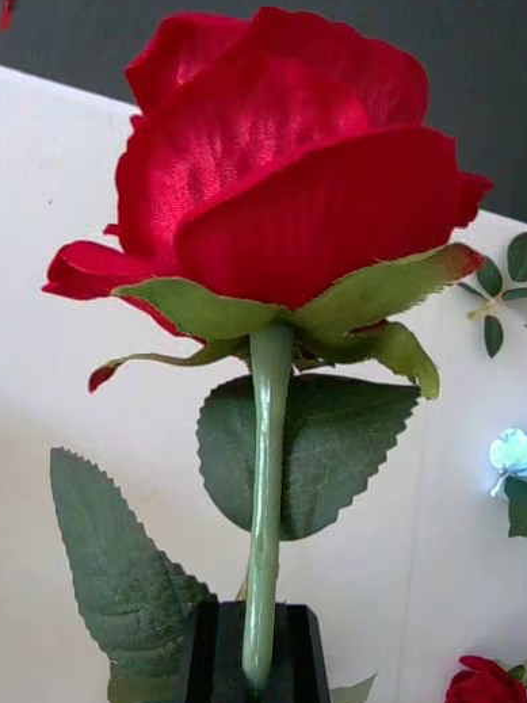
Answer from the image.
Question: Are the camera and point (504, 462) separated by more than 40 cm? Answer yes or no.
Answer: yes

Question: Let me know whether point (503, 318) is farther from the camera than 140 cm. Answer yes or no.
Answer: no

Question: How far apart are point (138, 375) and point (80, 57) in real space, point to point? Round it.
Answer: 105 cm

Question: Point (16, 486) — depth? Round it.
Answer: 42 cm

Question: Need depth of point (80, 57) from the camera. Round it.
Answer: 119 cm

Question: Range to point (138, 375)? Round it.
Answer: 46 cm

